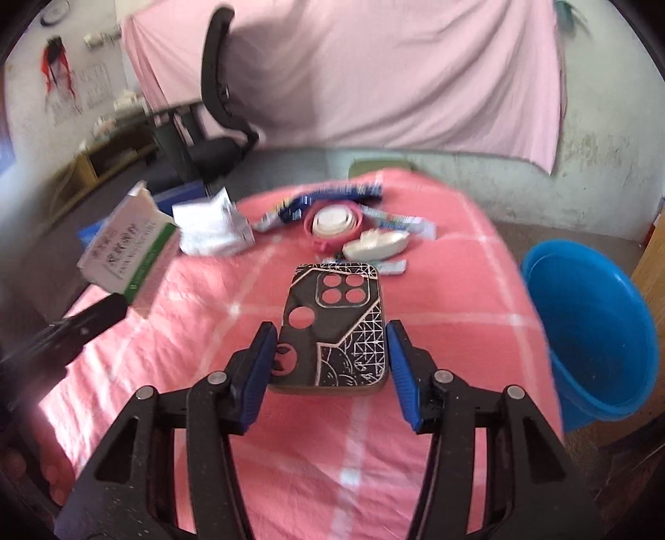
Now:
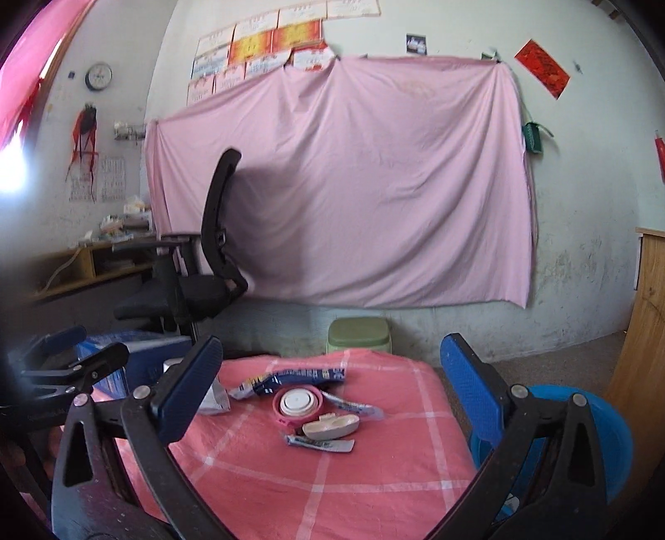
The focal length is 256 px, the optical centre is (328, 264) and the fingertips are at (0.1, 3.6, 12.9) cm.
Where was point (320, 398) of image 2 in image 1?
[359, 215]
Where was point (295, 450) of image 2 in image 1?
[337, 278]
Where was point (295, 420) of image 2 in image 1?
[333, 240]
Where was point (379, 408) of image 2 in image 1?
[430, 222]
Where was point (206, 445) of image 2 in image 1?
[230, 290]
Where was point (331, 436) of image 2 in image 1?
[378, 255]
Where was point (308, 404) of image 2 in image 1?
[345, 221]
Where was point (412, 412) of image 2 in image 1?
[462, 233]
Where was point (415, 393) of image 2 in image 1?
[462, 214]
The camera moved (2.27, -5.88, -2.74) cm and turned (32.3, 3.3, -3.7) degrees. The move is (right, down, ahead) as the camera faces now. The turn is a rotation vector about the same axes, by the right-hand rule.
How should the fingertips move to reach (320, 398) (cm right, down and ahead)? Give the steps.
In image 1: (359, 215)
Lens distortion: too large to triangulate
Depth ≈ 24.9 cm
Right of the camera ≈ -0.9 cm
Down from the camera ≈ 14.6 cm
Offset = (right, down, depth) - fingertips = (-0.9, 14.6, 24.9) - (0.1, 3.6, 12.9) = (-1.0, 11.0, 12.0) cm
Between the fingers? no
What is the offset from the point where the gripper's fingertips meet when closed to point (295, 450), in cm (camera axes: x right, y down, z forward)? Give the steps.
In image 1: (337, 278)
Lens distortion: too large to triangulate
Depth ≈ 18.9 cm
Right of the camera ≈ -3.1 cm
Down from the camera ≈ 17.3 cm
Offset = (right, down, depth) - fingertips = (-3.1, 17.3, 18.9) - (0.1, 3.6, 12.9) = (-3.2, 13.7, 6.0) cm
Between the fingers? no
